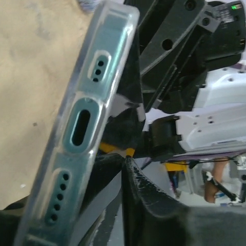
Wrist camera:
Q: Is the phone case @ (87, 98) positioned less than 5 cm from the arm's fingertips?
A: no
